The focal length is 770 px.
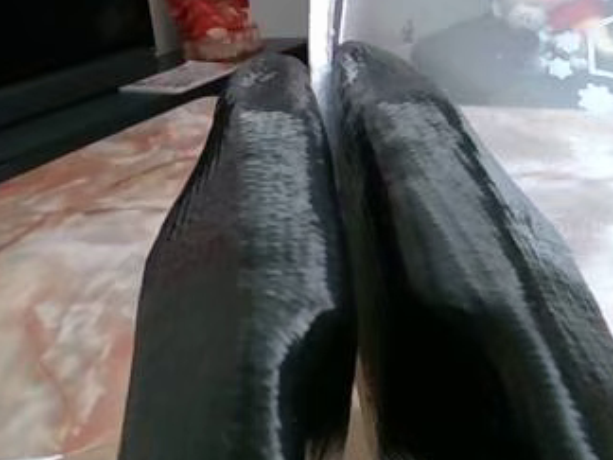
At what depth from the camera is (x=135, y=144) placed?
86.0 cm

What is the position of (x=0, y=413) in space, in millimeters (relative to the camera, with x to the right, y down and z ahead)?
(-164, 98, 412)

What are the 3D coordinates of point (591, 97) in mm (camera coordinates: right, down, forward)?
(47, -22, 132)

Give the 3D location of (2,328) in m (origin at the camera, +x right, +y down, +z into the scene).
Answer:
(-0.200, 0.065, 0.499)

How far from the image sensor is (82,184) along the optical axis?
0.755 meters

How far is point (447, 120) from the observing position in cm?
7.1

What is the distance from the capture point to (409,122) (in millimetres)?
71

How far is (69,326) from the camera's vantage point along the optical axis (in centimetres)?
49.3

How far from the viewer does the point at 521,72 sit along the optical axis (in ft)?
0.417

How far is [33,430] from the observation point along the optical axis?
0.398 metres

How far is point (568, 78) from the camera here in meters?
0.130

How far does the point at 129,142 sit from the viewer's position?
2.856ft
